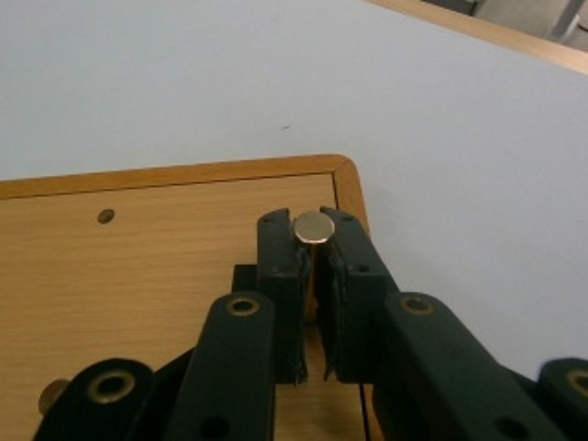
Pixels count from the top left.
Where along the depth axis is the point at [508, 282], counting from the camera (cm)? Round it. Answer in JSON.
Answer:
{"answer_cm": 15}
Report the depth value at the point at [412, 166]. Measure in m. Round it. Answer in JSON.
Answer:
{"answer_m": 0.19}
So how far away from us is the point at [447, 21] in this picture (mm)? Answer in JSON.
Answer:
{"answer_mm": 275}
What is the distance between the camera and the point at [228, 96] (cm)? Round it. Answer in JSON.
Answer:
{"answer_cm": 21}
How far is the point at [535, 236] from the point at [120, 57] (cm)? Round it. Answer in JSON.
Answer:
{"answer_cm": 24}
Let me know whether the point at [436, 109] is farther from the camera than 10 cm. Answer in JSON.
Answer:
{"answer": true}
